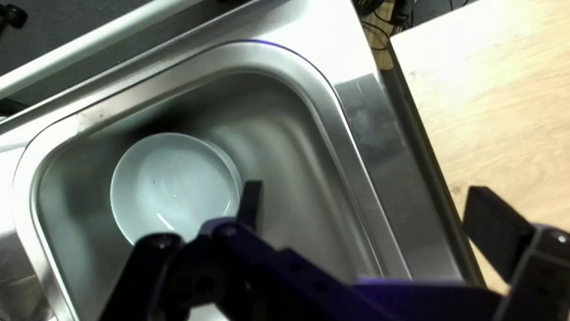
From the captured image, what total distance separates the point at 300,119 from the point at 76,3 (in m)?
1.270

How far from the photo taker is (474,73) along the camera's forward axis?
0.344 meters

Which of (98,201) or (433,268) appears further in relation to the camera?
(98,201)

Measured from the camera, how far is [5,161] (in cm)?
49.6

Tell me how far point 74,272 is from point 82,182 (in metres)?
0.117

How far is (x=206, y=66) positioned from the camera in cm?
40.2

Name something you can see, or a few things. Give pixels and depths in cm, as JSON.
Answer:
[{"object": "sink", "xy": [283, 129], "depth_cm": 52.3}, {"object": "pale round bowl", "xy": [170, 178], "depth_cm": 55.0}]

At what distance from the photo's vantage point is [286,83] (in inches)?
15.17

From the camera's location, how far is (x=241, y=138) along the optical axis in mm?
534

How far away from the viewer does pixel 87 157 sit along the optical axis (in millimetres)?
492

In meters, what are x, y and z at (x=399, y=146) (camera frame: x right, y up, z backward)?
(0.112, 0.013, -0.366)

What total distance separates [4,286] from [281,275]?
0.595m

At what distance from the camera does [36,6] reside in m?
1.402

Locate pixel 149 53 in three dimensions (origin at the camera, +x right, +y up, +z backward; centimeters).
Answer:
(-14.8, 11.6, -41.0)

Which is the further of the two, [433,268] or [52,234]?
[52,234]

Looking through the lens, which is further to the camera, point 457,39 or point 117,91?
point 117,91

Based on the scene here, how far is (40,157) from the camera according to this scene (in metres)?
0.444

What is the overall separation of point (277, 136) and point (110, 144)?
0.221 meters
